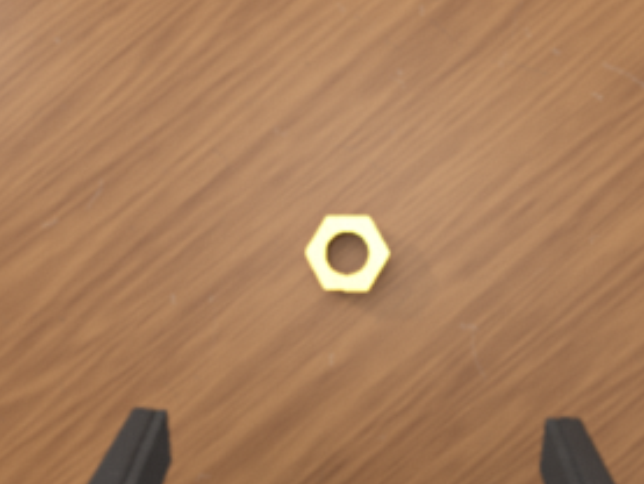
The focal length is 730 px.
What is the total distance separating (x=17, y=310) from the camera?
28.9cm

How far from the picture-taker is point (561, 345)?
261 mm

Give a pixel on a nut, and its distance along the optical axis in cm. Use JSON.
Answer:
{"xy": [331, 238], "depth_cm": 26.6}

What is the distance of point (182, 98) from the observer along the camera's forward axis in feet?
0.952

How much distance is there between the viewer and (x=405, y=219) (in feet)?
0.897

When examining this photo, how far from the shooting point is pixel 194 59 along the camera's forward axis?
292 mm

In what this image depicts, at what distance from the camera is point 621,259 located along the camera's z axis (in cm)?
26.2

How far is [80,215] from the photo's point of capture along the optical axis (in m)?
0.290
